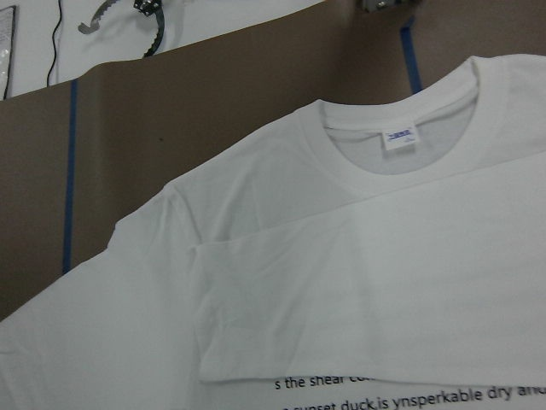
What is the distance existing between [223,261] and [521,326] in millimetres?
261

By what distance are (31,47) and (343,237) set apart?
26.23 inches

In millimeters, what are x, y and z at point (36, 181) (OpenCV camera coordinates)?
(-288, -27, 476)

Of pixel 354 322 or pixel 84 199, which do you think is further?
pixel 84 199

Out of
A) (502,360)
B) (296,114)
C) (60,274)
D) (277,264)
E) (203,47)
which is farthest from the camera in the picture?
(203,47)

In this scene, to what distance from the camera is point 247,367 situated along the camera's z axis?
0.357 meters

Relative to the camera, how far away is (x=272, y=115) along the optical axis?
16.56 inches

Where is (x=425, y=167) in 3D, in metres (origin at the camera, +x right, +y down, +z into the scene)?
(0.139, -0.033, 0.363)

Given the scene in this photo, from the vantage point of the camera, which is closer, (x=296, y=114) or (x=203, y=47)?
(x=296, y=114)

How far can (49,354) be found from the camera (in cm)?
41.0

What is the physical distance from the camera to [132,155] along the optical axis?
0.452 m

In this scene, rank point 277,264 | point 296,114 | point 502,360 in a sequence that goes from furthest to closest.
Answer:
point 296,114 → point 277,264 → point 502,360

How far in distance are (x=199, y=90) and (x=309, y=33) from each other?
138 mm

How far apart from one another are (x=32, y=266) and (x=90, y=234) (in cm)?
7.9

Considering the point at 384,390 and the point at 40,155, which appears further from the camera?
the point at 40,155

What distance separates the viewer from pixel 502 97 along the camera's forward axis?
0.361 metres

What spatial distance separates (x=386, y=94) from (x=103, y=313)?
1.192ft

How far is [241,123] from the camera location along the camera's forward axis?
1.404 feet

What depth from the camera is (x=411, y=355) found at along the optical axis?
0.325 meters

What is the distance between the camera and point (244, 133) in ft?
1.391

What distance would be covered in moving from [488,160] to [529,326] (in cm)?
14.2

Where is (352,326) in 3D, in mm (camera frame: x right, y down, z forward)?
(68, 107, 343)

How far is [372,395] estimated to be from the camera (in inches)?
12.81
